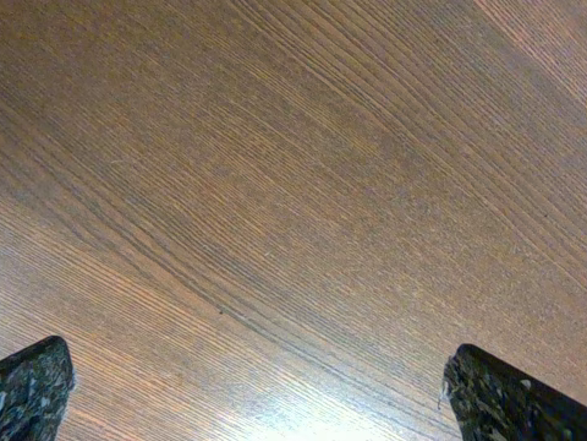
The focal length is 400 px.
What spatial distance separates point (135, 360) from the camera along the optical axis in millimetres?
256

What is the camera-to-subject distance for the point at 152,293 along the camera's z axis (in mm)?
253

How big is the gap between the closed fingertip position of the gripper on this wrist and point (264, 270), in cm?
17.4

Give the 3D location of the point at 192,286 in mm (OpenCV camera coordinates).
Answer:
(-67, 43, 258)

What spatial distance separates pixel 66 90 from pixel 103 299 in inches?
5.11

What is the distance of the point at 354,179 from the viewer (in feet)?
0.898

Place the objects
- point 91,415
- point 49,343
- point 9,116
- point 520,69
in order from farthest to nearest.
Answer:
point 520,69 → point 91,415 → point 9,116 → point 49,343

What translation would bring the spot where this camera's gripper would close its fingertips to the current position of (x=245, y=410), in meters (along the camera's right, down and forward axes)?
(-0.028, 0.101, 0.184)

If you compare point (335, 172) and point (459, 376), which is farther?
point (335, 172)

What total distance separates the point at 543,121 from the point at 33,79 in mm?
345

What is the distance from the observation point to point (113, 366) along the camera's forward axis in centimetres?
25.3

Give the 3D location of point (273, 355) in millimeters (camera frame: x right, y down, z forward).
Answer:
(-14, 95, 278)

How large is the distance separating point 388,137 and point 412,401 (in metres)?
0.199

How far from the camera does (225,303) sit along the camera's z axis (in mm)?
265

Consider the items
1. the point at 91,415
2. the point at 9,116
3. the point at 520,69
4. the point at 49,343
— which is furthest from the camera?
the point at 520,69

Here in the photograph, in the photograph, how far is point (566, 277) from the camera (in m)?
0.325

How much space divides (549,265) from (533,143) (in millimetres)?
96

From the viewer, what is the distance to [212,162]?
0.251 meters

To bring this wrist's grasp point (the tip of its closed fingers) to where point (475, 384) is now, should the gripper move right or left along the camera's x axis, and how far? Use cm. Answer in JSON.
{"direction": "right", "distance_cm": 4.7}

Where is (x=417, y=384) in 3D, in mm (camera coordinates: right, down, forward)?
(94, 124, 307)

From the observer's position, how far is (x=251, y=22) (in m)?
0.245

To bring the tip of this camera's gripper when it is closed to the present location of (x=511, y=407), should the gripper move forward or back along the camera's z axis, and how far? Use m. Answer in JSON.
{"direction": "back", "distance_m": 0.018}

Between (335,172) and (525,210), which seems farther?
(525,210)

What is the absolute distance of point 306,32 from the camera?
0.254 m

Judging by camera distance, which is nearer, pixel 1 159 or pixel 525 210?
pixel 1 159

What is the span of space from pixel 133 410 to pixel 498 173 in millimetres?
307

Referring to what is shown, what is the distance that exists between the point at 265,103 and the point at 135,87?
8.1cm
